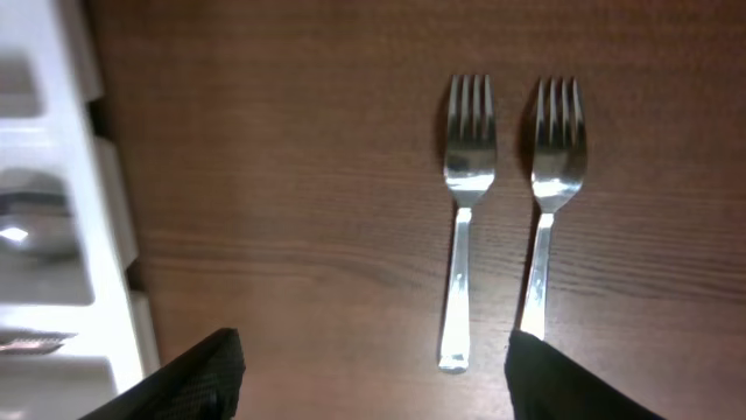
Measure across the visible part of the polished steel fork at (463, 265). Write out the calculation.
Actual size ≈ 18.8 cm
Endpoints: (457, 373), (475, 76)
Size in pixels = sqrt((475 - 457)^2 + (373 - 76)^2) = 298 px
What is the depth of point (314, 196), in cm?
23.0
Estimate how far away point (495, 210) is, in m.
0.221
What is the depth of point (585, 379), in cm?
6.6
